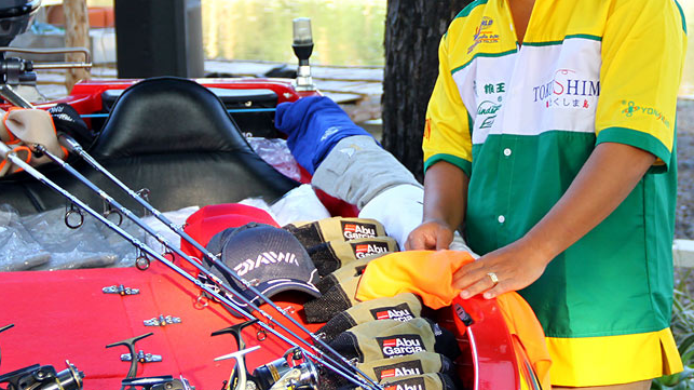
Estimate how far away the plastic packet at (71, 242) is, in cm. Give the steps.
Endpoints: (22, 218), (119, 261)
Actual span ≈ 36.0 cm
Apparent span = sqrt((119 - 22)^2 + (261 - 218)^2) = 106 px
Focal length ≈ 1050 px
Depth = focal length * actual span / apparent span = 1050 * 36.0 / 106 = 356.6 cm
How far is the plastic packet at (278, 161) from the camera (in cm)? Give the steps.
Endpoints: (247, 136), (304, 182)
Actual span ≈ 31.5 cm
Apparent span = sqrt((304 - 247)^2 + (182 - 136)^2) = 73 px
Depth = focal length * actual span / apparent span = 1050 * 31.5 / 73 = 453.1 cm
